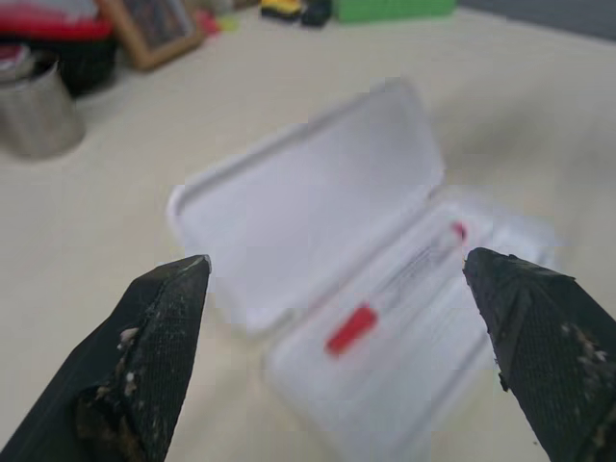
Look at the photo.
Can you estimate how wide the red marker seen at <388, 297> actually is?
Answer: The width across the red marker seen at <388, 297> works out to 0.017 m.
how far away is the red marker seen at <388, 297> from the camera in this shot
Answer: The range from the camera to the red marker seen at <388, 297> is 0.238 m.
